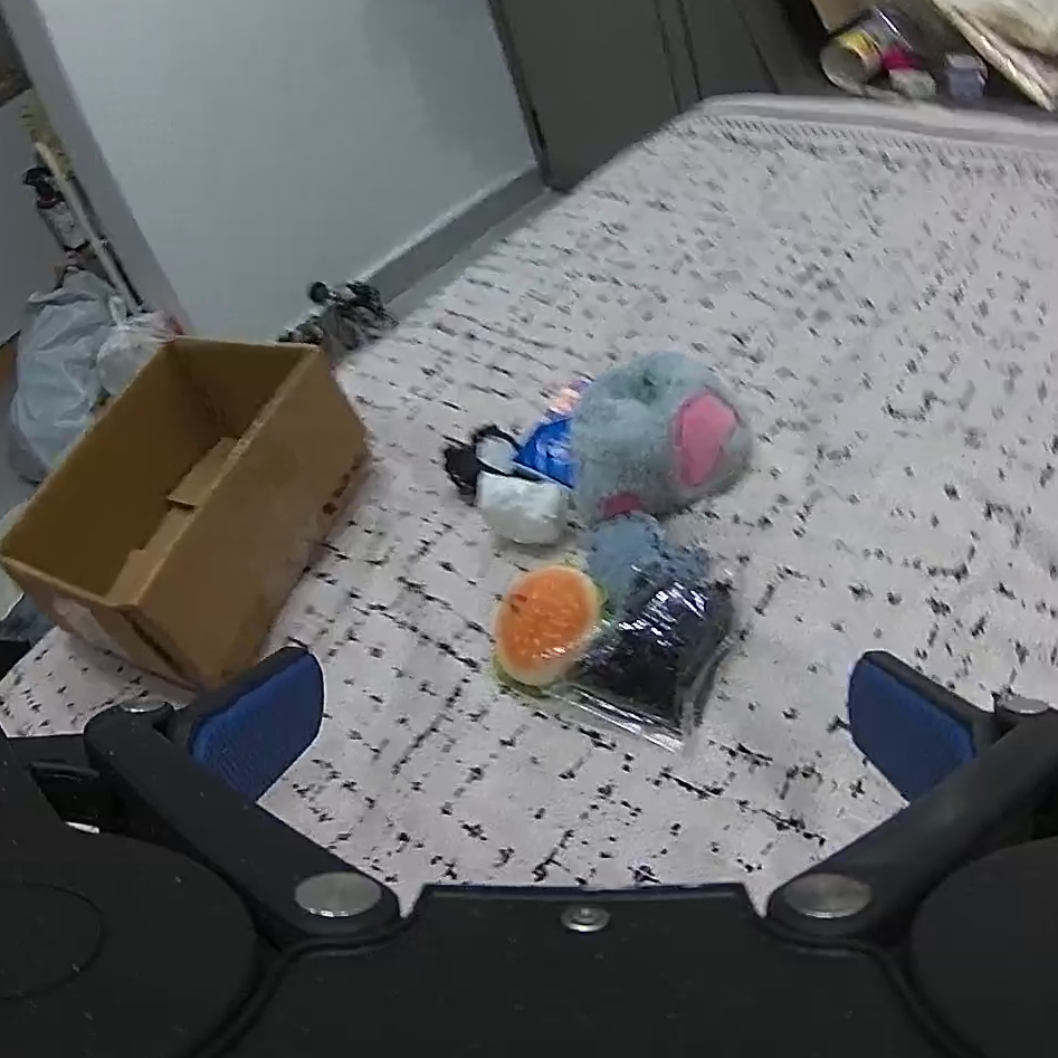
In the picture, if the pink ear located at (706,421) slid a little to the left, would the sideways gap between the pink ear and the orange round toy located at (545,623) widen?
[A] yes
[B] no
B
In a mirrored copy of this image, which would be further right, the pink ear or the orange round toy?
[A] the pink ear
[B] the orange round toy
B
